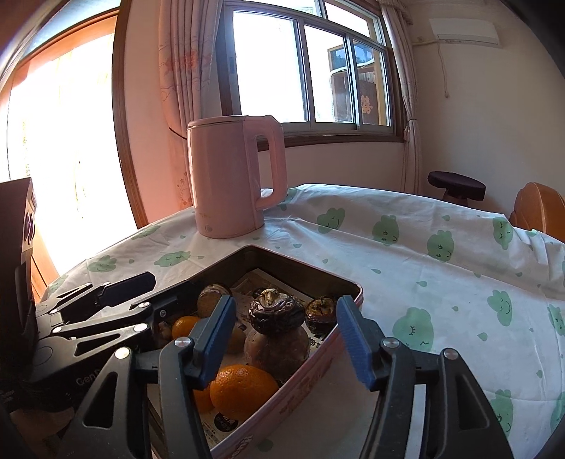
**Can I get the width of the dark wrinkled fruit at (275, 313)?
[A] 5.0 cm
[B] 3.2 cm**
[B] 3.2 cm

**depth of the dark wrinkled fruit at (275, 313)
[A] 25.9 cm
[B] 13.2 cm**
[B] 13.2 cm

